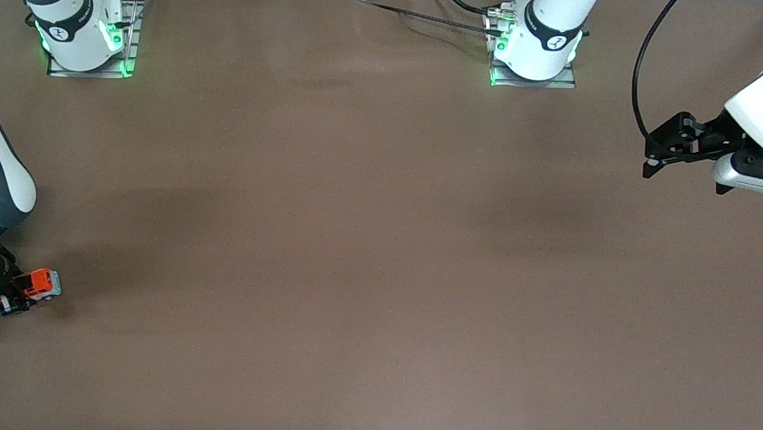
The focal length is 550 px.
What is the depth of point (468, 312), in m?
1.072
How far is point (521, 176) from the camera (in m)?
1.167
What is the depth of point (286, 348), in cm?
105.1
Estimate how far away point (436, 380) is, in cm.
103.3
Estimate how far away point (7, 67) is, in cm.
126.0
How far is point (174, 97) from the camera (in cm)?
123.3
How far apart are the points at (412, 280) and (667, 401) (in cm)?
52.0
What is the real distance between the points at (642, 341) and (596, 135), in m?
0.454
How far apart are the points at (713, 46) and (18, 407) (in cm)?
170.0
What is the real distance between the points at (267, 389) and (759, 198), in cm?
110.2
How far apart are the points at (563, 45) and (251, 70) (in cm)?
67.7
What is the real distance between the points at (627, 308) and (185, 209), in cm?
91.2
